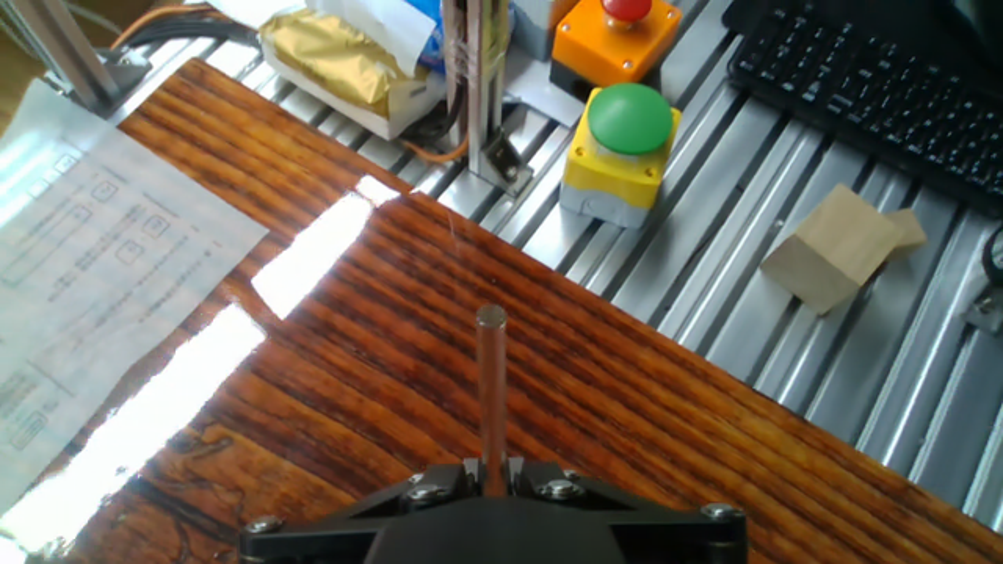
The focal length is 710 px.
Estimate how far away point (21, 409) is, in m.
0.47
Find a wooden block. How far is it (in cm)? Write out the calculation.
Pixel: (823, 263)
Edge pixels: (804, 222), (864, 282)
Span in the image = √((864 - 804)² + (282 - 222)²) = 85 px
True span ≈ 5.6 cm
Distance from the camera = focal length · true span / span in the image = 710 · 5.6 / 85 = 46.8 cm
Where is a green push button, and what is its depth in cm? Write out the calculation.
Pixel: (629, 110)
Edge pixels: (588, 119), (673, 119)
Span in the image = 673 - 588 = 85 px
True span ≈ 5.9 cm
Distance from the camera = focal length · true span / span in the image = 710 · 5.9 / 85 = 49.3 cm
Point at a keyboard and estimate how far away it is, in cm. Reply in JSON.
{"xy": [883, 99], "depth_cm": 60.1}
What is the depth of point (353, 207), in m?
0.55
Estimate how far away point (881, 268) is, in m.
0.56
